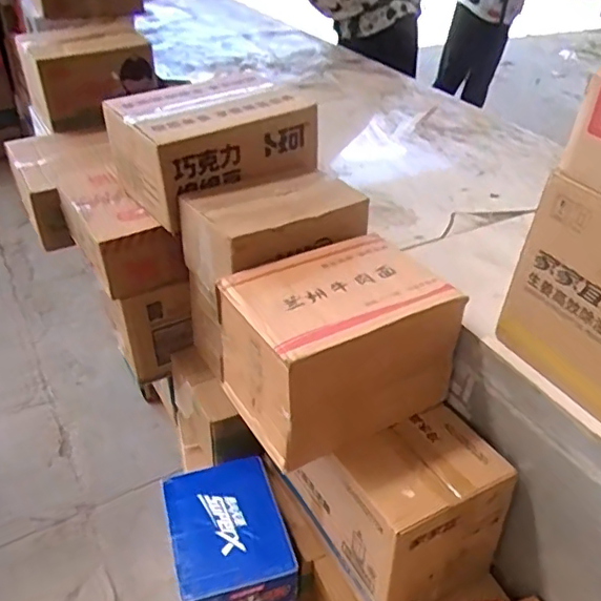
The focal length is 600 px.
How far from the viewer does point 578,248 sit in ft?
2.618

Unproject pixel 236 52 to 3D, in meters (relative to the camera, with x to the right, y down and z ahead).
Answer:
(-0.245, -0.959, 2.312)

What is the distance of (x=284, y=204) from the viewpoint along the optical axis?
1100mm

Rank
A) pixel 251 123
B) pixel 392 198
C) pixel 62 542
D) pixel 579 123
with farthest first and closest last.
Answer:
pixel 62 542 → pixel 392 198 → pixel 251 123 → pixel 579 123

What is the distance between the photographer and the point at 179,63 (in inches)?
85.63

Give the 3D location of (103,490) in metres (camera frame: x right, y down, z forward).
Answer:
(-0.531, 0.511, 1.615)

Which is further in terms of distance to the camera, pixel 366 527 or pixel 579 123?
pixel 366 527

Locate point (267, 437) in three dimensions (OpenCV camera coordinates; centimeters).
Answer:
(-5.4, 22.4, 97.9)

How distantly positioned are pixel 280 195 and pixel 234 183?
130 millimetres

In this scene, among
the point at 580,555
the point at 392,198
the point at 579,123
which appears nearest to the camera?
the point at 579,123

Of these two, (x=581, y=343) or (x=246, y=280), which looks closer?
(x=581, y=343)

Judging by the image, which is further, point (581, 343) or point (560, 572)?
point (560, 572)

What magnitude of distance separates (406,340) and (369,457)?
0.251 meters

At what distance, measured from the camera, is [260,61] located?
2.236 meters

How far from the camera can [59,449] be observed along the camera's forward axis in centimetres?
170.2

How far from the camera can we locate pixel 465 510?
2.961 feet

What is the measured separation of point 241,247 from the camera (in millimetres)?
1001

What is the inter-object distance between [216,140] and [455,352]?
0.558 m

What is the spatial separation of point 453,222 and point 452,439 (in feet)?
1.578

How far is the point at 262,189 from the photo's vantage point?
1.113 metres

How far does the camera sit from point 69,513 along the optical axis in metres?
1.550

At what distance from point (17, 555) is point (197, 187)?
1.034 m

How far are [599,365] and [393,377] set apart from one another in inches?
11.39
